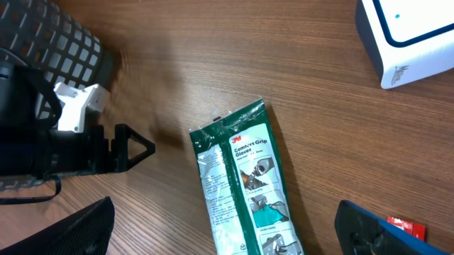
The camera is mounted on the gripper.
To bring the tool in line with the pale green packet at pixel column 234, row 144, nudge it right.
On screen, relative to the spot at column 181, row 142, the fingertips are lower.
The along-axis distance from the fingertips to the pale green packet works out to 23 centimetres.
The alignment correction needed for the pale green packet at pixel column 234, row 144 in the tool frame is 1 centimetre right and 9 centimetres down.
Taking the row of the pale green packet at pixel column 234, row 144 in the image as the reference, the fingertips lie below it.
